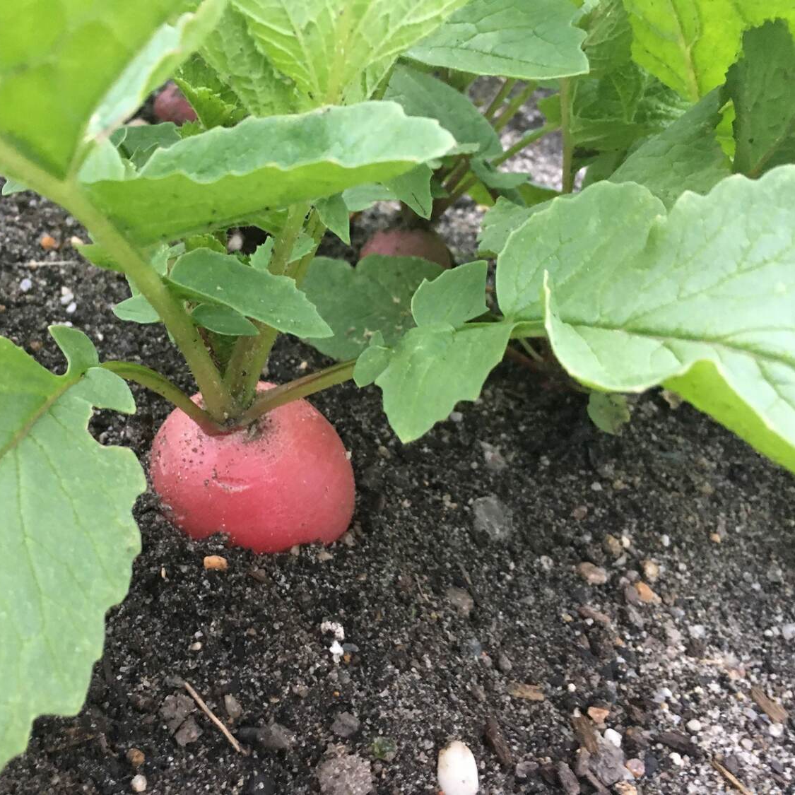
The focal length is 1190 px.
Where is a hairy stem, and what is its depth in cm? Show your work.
Location: (165, 311)
Edge pixels: (86, 203), (234, 413)
Apparent size = √((234 − 86)² + (413 − 203)²) = 257 px
Real size ≈ 4.1 cm
Depth = focal length × real size / apparent size = 1190 × 4.1 / 257 = 19.0 cm
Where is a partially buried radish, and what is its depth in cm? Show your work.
Location: (256, 478)
Edge pixels: (150, 468), (351, 487)
Apparent size = √((351 − 150)² + (487 − 468)²) = 202 px
Real size ≈ 3.7 cm
Depth = focal length × real size / apparent size = 1190 × 3.7 / 202 = 21.8 cm
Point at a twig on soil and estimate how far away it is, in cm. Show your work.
Location: (215, 719)
Edge pixels: (184, 682), (246, 756)
Apparent size = √((246 − 184)² + (756 − 682)²) = 97 px
Real size ≈ 1.7 cm
Depth = focal length × real size / apparent size = 1190 × 1.7 / 97 = 20.9 cm
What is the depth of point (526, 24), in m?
0.207
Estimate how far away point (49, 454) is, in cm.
17.8
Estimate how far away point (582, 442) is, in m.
0.274
